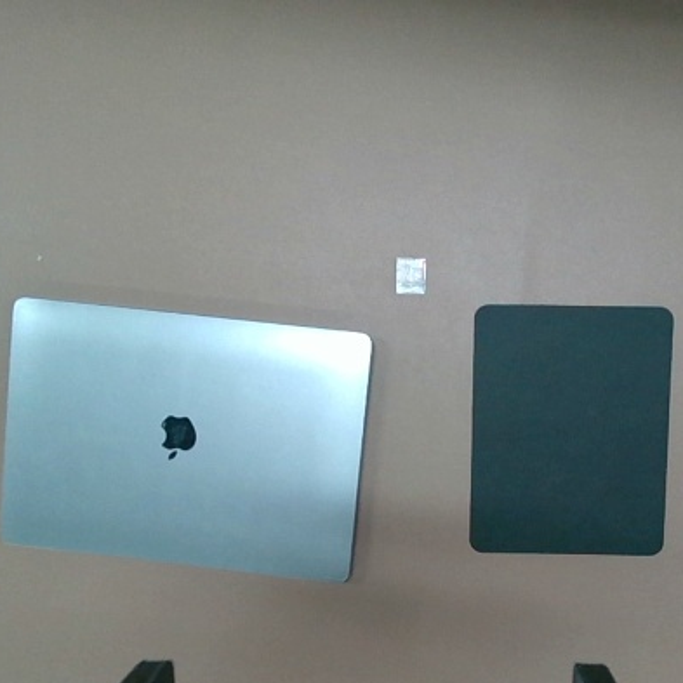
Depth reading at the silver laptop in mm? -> Approximately 561 mm
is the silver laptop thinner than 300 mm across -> Yes
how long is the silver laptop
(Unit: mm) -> Approximately 300 mm
